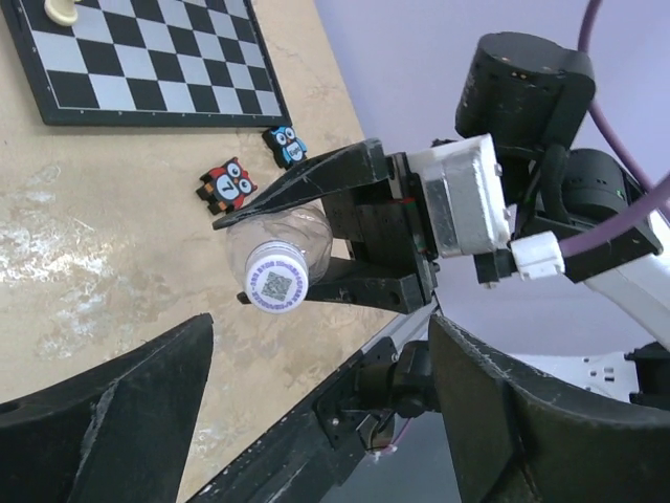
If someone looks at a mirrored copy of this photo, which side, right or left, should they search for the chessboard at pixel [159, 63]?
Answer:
right
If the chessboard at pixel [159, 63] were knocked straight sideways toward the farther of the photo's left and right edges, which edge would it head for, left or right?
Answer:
right
